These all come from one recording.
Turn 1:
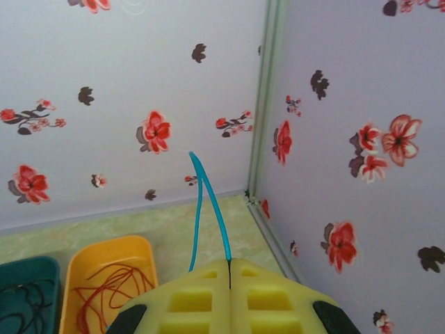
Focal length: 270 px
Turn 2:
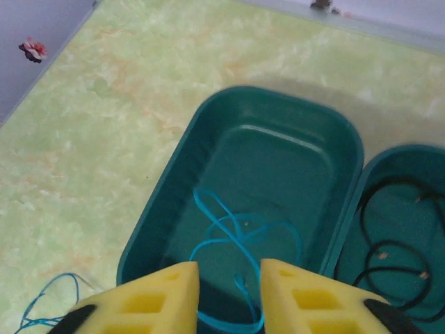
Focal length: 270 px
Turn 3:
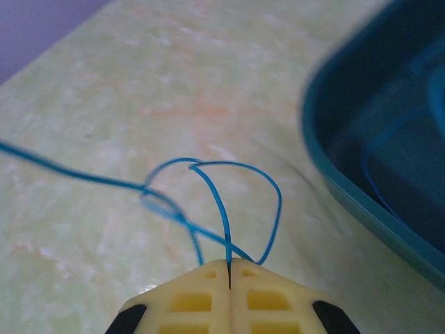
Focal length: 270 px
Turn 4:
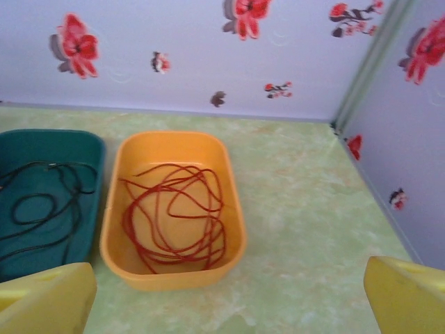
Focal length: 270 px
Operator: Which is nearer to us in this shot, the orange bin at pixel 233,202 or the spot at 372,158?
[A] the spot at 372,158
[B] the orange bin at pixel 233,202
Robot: [B] the orange bin at pixel 233,202
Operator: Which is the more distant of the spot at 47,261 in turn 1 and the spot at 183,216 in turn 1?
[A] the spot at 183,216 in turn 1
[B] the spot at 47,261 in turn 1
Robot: [A] the spot at 183,216 in turn 1
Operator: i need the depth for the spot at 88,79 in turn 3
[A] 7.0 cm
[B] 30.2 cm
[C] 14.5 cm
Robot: [B] 30.2 cm
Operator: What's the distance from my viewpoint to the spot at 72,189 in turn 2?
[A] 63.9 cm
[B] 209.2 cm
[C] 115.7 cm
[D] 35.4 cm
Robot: [D] 35.4 cm
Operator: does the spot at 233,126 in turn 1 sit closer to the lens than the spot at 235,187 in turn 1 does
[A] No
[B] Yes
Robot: [B] Yes
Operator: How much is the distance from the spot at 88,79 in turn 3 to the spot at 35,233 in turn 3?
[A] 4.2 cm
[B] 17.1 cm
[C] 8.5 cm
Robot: [B] 17.1 cm
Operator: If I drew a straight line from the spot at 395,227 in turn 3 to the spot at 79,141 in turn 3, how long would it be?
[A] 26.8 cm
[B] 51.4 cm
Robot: [A] 26.8 cm
